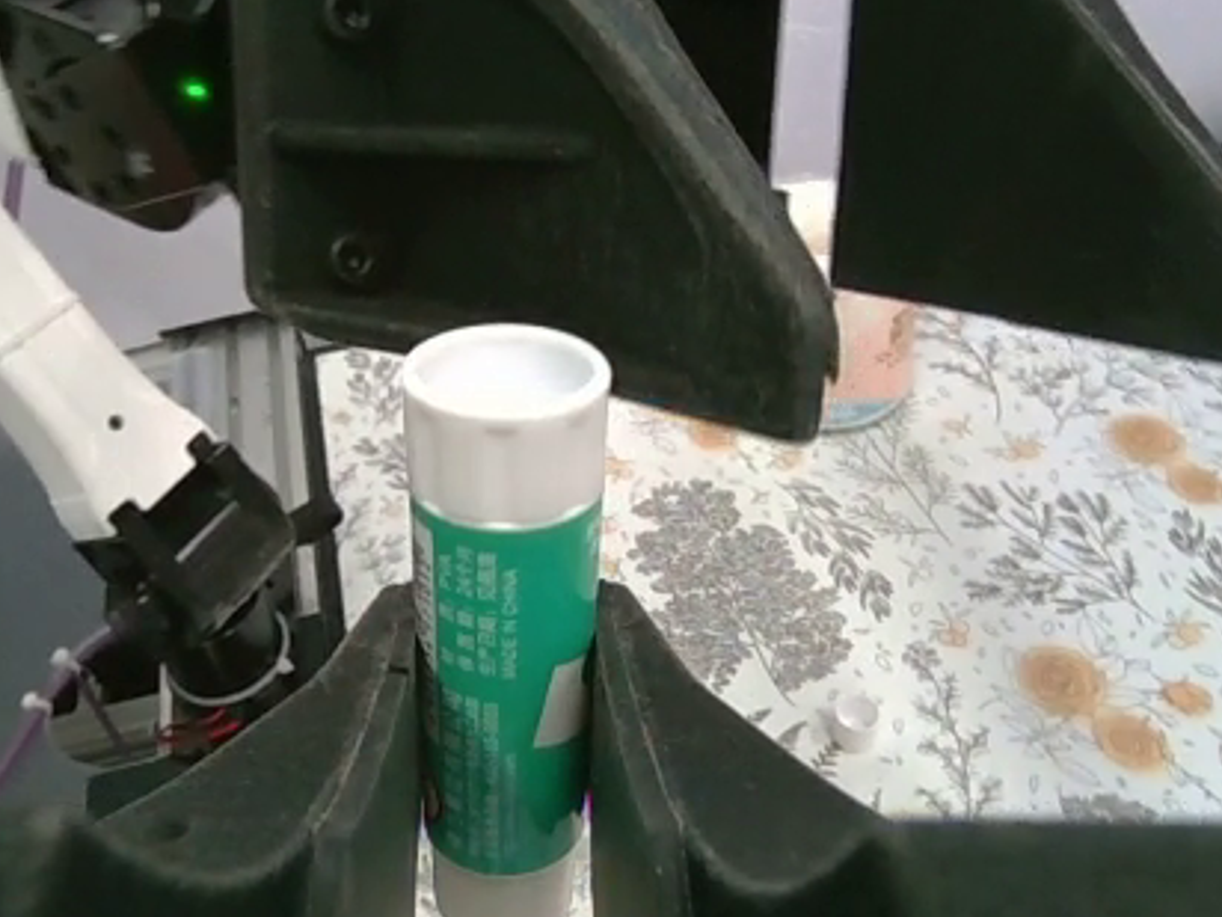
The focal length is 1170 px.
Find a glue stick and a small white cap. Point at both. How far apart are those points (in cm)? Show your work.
Glue stick: at (505, 402), depth ~ 10.4 cm
Small white cap: at (499, 912), depth ~ 13.2 cm
Offset across the image ~ 5.6 cm
Depth offset = 13.2 - 10.4 = 2.8 cm
Total distance = sqrt(offset across the image**2 + depth offset**2) = sqrt(5.6**2 + 2.8**2) = 6.3 cm
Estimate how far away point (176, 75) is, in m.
0.255
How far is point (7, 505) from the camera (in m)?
0.739
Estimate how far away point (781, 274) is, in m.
0.100
